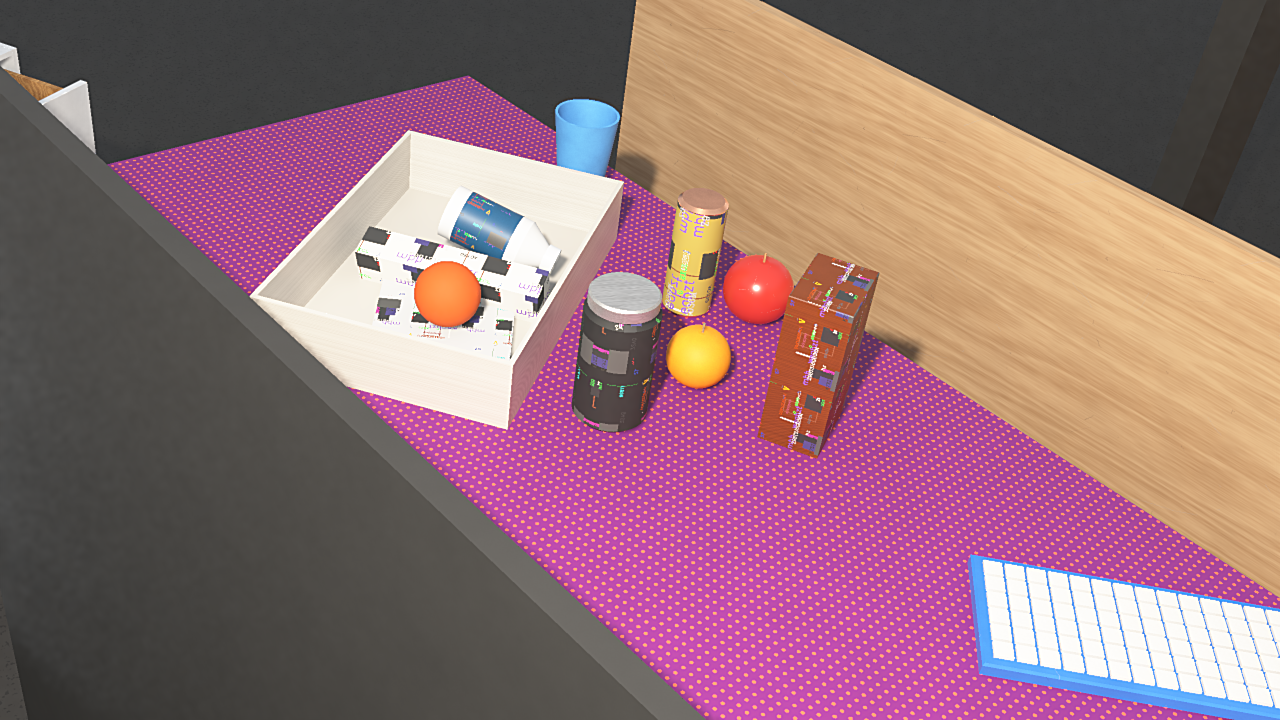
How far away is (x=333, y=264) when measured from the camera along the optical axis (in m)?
1.446

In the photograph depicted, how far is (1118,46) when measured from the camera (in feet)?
15.495

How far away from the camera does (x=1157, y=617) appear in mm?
1162

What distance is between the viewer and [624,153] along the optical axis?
219.8 cm

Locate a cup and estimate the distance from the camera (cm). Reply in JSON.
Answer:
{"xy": [585, 135], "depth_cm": 158.6}

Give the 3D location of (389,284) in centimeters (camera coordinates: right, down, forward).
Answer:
(-26.2, -7.9, 143.3)

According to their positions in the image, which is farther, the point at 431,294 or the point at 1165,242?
the point at 1165,242

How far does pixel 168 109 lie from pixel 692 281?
2499 mm

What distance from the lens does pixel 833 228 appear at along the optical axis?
6.285 ft

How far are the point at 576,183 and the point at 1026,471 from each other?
0.589 meters

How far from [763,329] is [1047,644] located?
48.5 centimetres

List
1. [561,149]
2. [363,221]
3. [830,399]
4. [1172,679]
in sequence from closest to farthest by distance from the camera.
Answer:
[1172,679], [830,399], [363,221], [561,149]

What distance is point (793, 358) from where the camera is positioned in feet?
4.121

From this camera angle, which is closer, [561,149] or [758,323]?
[758,323]

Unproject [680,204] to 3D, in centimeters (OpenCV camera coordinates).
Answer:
(4.2, -16.0, 140.5)

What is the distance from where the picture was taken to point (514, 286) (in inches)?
55.03

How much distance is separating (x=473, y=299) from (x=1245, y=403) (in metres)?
0.873

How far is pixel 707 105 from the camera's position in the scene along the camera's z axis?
6.632 feet
